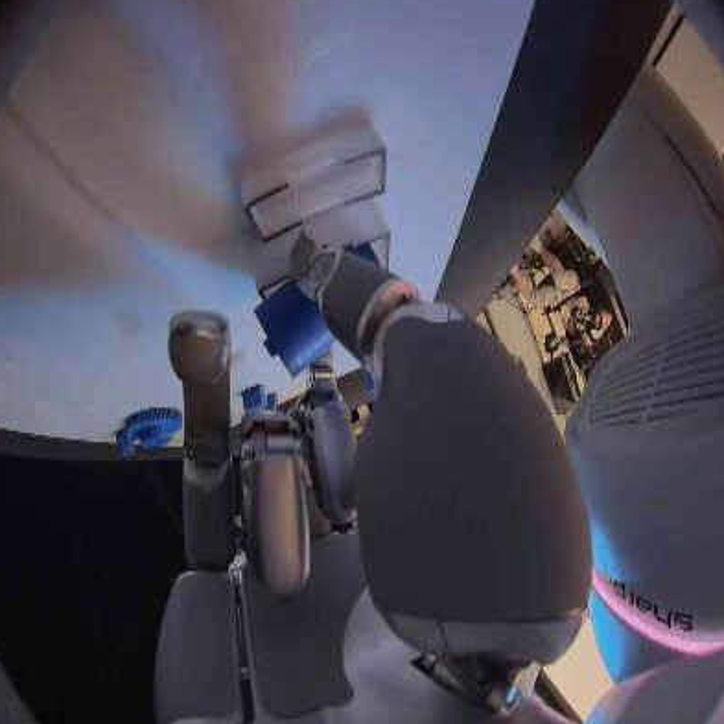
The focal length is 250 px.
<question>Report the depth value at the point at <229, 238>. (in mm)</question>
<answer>101 millimetres</answer>
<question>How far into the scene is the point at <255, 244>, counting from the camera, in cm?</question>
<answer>11.1 centimetres</answer>
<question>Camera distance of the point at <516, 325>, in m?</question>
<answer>2.174 metres</answer>
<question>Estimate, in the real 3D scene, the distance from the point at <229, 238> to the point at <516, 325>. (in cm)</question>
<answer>262.7 centimetres</answer>
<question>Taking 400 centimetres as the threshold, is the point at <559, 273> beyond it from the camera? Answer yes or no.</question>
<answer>no</answer>
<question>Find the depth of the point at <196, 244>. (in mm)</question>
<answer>94 millimetres</answer>
